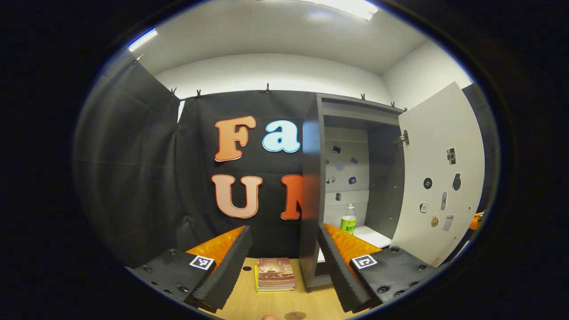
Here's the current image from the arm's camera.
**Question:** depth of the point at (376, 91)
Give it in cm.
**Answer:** about 139.8cm

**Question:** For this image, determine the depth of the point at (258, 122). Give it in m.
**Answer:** about 0.914m

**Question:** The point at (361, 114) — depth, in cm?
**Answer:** about 45.0cm

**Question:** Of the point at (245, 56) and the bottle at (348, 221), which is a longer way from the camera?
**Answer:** the point at (245, 56)

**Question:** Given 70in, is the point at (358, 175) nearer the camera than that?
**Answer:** yes

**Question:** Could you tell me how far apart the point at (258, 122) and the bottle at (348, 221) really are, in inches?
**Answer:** about 32.8in

